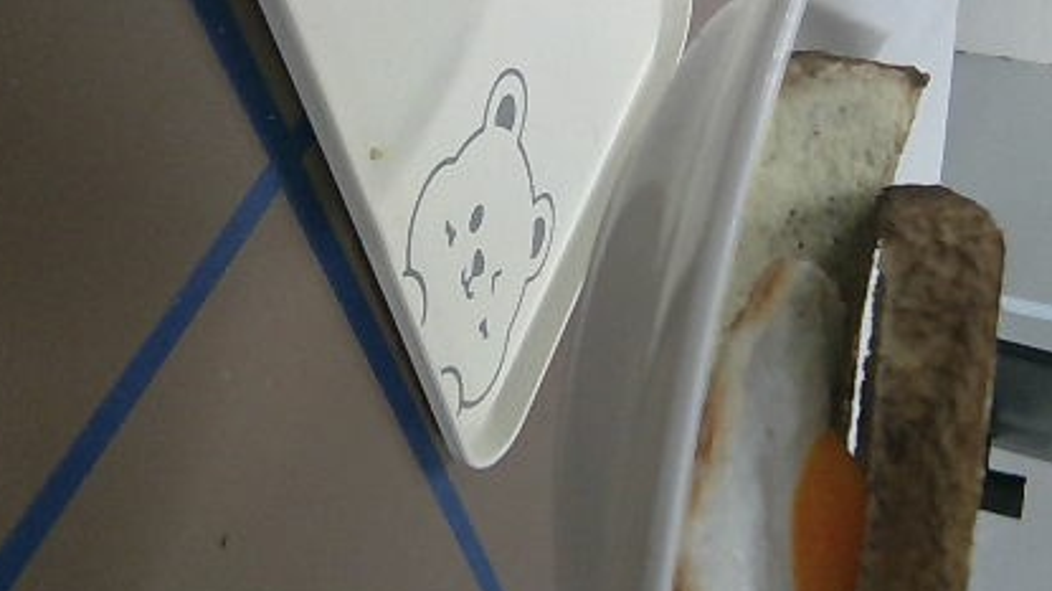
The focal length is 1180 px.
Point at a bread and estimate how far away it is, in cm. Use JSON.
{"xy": [931, 346], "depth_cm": 16.2}
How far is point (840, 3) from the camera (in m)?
0.231
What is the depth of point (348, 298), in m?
0.344
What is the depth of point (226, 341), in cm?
29.2
